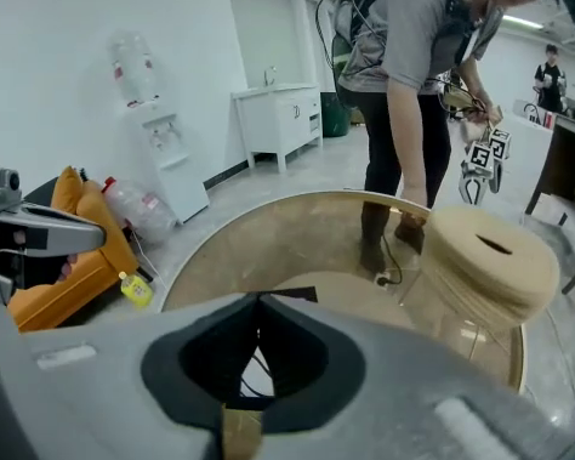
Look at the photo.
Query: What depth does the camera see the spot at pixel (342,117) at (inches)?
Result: approx. 94.2 inches
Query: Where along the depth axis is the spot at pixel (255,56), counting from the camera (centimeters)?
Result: approx. 157.8 centimeters
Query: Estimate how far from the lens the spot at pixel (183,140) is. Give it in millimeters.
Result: approx. 1025 millimeters
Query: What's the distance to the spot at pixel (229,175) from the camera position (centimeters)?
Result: approx. 180.3 centimeters
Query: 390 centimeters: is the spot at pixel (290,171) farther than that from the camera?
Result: no
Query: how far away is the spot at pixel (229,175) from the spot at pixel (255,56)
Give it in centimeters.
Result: approx. 151.3 centimeters
